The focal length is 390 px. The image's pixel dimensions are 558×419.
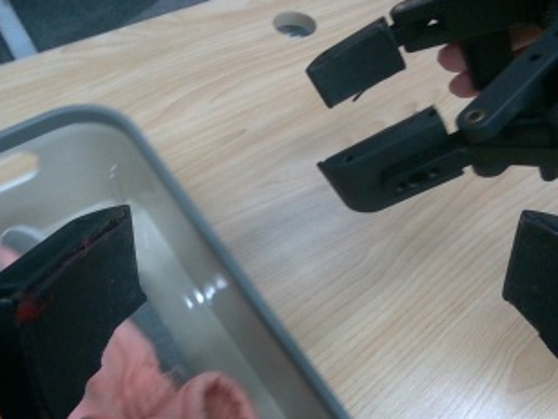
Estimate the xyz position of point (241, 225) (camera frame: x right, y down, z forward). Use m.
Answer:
(-0.028, 0.012, 0.302)

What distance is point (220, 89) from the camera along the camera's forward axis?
379mm

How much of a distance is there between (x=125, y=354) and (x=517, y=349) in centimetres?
25.7

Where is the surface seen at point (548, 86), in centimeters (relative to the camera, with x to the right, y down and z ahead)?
(7.8, -3.6, 11.2)

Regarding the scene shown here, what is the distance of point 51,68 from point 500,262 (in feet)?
1.424

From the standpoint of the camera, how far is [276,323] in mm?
176

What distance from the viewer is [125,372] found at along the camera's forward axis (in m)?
0.221

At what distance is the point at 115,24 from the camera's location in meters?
1.338

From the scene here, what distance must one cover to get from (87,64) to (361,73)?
12.20 inches

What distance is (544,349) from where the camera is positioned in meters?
0.269

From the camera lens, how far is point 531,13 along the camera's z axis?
0.145 meters

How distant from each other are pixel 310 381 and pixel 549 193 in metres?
0.302

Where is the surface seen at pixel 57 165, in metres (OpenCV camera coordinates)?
(-0.141, -0.028, 0.251)

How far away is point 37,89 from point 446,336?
0.400m

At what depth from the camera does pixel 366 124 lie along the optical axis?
0.371m

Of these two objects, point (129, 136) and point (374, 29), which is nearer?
point (374, 29)

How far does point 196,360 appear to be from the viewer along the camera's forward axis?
0.244 metres

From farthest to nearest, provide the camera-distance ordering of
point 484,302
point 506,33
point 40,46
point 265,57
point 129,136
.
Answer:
point 40,46 → point 265,57 → point 484,302 → point 129,136 → point 506,33

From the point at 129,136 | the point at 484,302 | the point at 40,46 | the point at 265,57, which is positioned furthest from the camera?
the point at 40,46

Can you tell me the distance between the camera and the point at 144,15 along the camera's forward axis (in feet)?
4.526

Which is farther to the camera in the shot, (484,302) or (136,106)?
(136,106)
